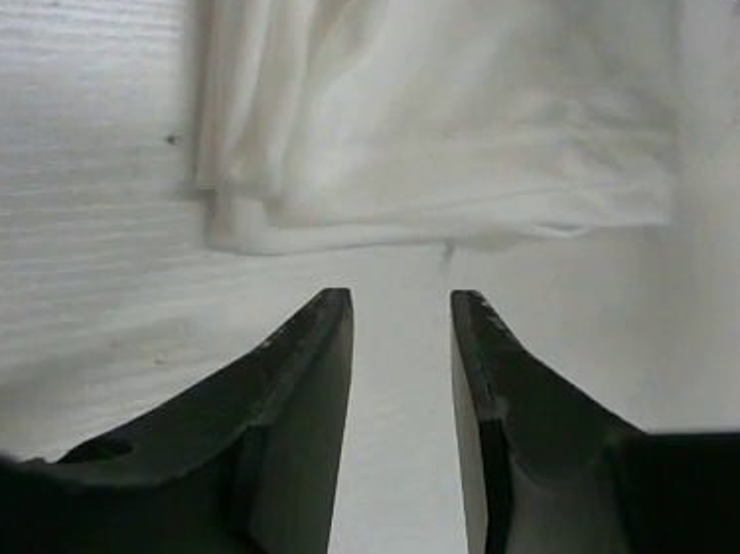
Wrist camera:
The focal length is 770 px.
Which is further into the scene, the point at <220, 164> or the point at <616, 206>?
A. the point at <220, 164> B. the point at <616, 206>
B
is the camera less than 0.16 metres away from the point at <622, 275>
A. Yes B. No
B
what is distance of the point at <368, 505> to the camera
A. 0.217 metres B. 0.108 metres
A
What's the z-distance of the point at <348, 468> from the camera?
A. 0.099 metres B. 0.953 metres C. 0.210 metres D. 0.448 metres
C
I'm wondering how far the point at <368, 505> is from the point at <622, 275>.
A. 0.261 metres B. 0.070 metres C. 0.135 metres D. 0.036 metres
C
